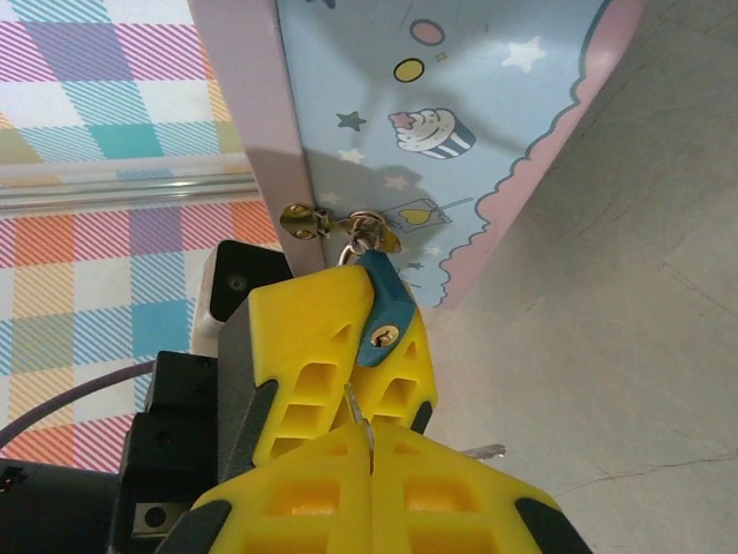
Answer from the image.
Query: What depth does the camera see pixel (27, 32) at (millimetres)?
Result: 487 mm
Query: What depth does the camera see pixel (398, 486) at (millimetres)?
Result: 68 mm
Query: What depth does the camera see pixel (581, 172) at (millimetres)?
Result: 179 mm
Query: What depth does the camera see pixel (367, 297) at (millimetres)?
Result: 121 mm
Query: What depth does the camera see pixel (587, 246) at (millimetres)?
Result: 181 mm
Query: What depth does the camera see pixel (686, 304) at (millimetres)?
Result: 141 mm
